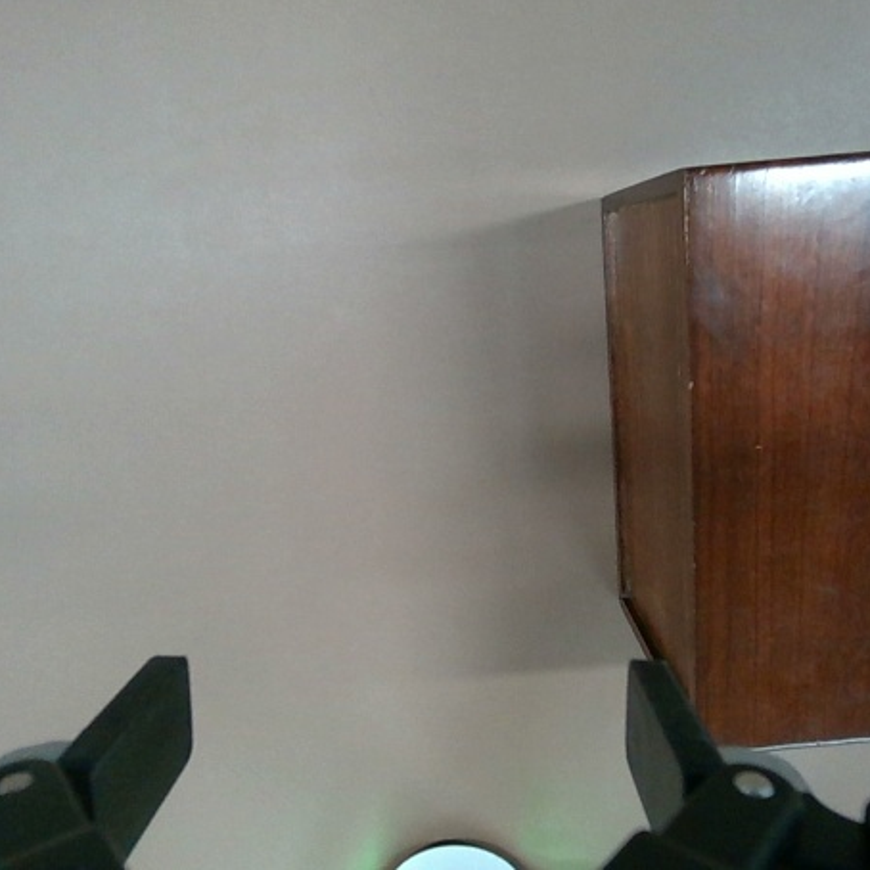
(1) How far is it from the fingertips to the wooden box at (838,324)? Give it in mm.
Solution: 333 mm
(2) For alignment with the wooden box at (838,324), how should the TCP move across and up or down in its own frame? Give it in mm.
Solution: right by 214 mm, then up by 92 mm
